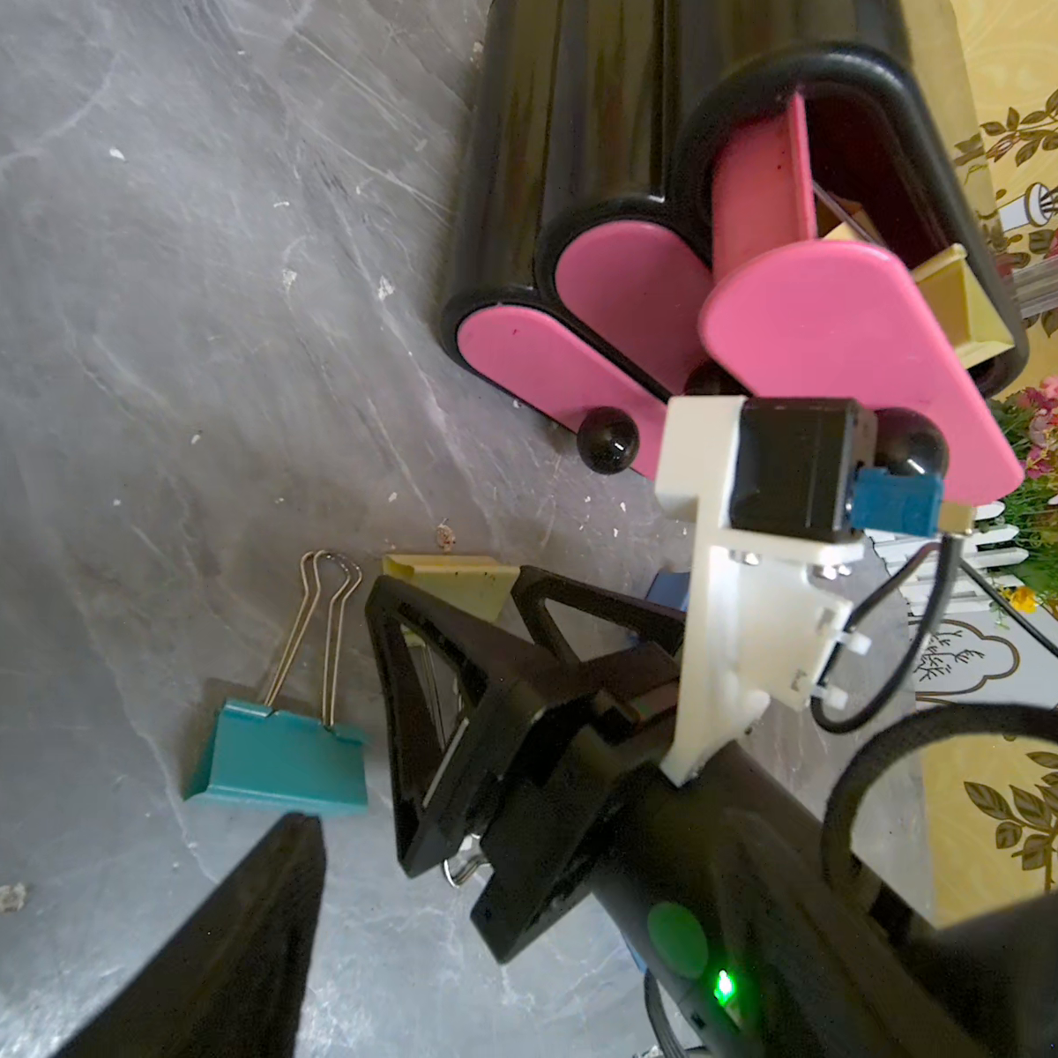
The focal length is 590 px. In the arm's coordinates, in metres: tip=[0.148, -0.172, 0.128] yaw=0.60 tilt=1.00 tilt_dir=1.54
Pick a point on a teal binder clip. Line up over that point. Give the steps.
Teal binder clip: pixel (279, 750)
Going straight down, the gripper lands at: (258, 778)
Gap right in the picture ≈ 0.007 m
Gap up in the picture ≈ 0.006 m
Picture right, in the arm's axes = (cos(yaw), sin(yaw)) = (cos(0.60), sin(0.60)) = (0.825, 0.565)
Picture up, in the arm's axes = (-sin(yaw), cos(yaw)) = (-0.565, 0.825)
Move = gap right × picture right + gap up × picture up = 0.007 × (0.825, 0.565) + 0.006 × (-0.565, 0.825) = (0.002, 0.009) m
Goal = tip + move = (0.148, -0.172) + (0.002, 0.009) = (0.150, -0.163) m
Length of the move = √(0.002² + 0.009²) = 0.009 m
Already lined up (within 0.02 m)? 0.009 < 0.02, so yes
